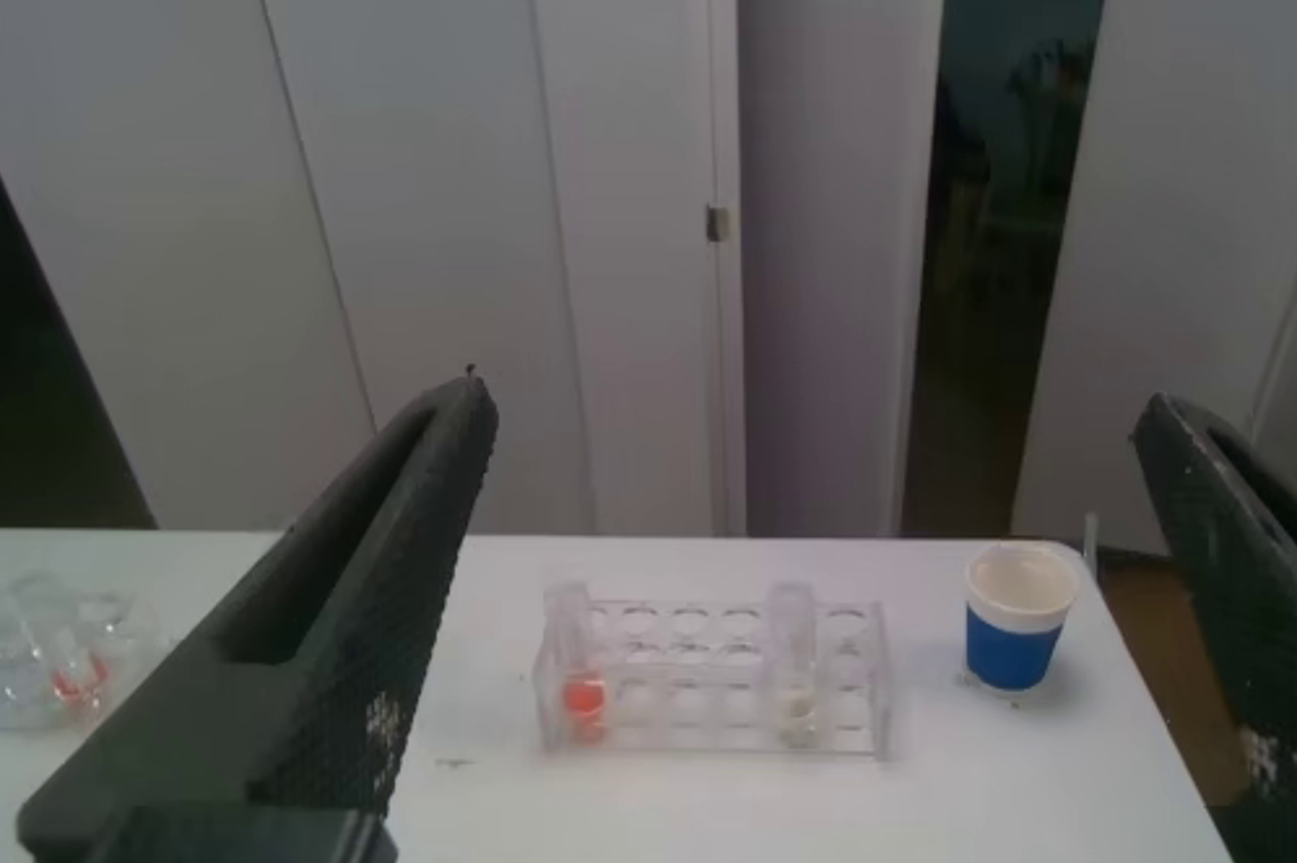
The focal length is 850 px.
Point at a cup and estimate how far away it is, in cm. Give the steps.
Pixel: (1020, 575)
Endpoints: (1022, 544), (1022, 687)
Span in the image = 687 - 544 = 143 px
True span ~ 10.2 cm
Distance from the camera = focal length * true span / span in the image = 850 * 10.2 / 143 = 60.6 cm
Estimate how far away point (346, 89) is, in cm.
127.7
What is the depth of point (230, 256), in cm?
136.7
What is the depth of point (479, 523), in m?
1.69
